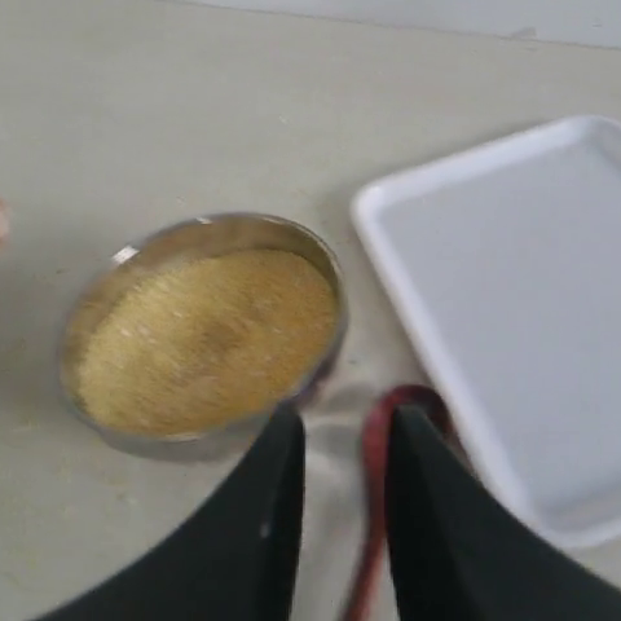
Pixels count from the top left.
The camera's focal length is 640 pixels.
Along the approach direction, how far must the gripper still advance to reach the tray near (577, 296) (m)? About 0.237 m.
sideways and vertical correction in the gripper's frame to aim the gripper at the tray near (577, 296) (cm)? 13.4 cm right; 6.2 cm down.
